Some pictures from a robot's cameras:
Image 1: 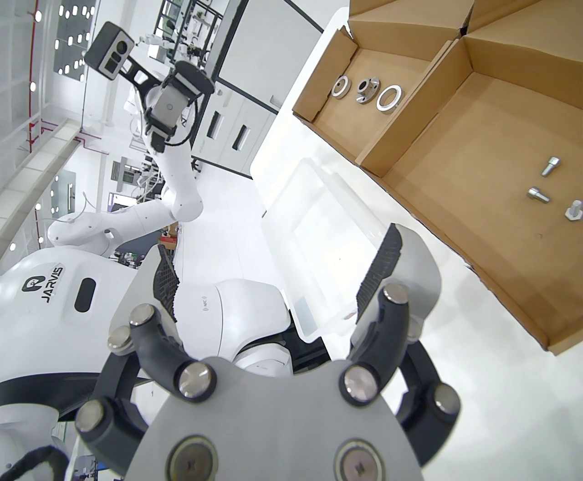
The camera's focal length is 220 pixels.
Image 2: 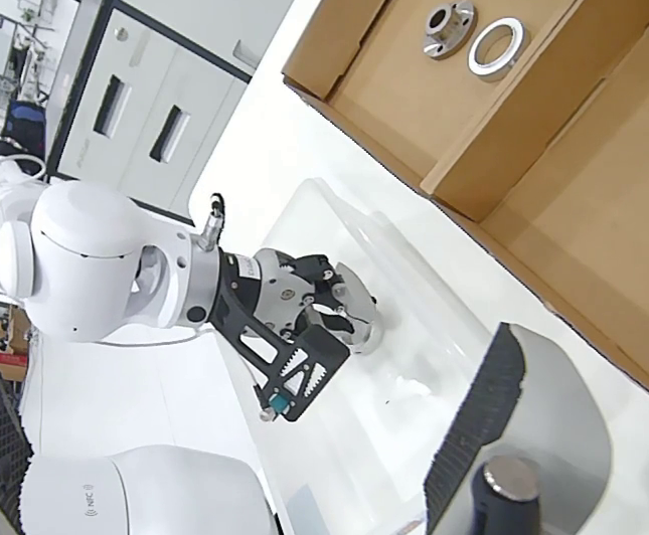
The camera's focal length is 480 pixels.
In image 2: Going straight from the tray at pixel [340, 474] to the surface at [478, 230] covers 0.256 m.
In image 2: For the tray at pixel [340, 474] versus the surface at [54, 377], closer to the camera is the tray at pixel [340, 474].
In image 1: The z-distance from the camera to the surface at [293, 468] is 0.045 m.
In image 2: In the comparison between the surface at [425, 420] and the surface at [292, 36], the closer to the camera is the surface at [425, 420].
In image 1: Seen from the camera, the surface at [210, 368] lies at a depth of 0.058 m.
